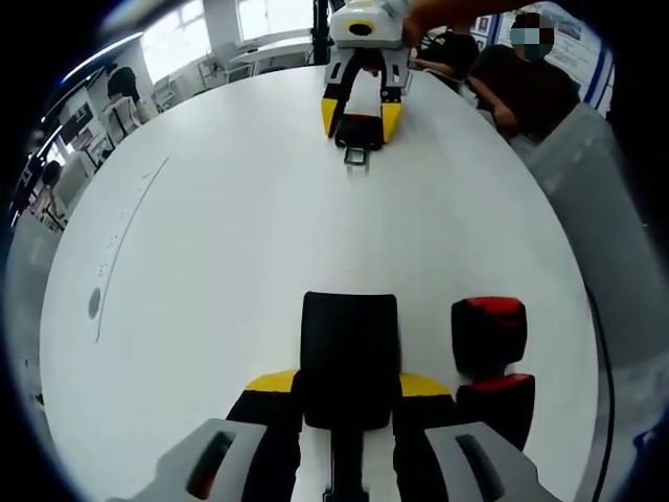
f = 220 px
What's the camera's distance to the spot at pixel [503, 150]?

about 23.8 cm

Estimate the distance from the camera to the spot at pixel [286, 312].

about 14.1 cm

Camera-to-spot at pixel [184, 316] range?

about 13.7 cm

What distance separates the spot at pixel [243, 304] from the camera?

about 14.3 cm

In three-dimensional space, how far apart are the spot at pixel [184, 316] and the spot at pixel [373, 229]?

about 16.6 cm

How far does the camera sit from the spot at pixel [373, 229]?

about 16.8 cm

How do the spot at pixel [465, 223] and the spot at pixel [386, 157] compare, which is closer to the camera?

the spot at pixel [465, 223]

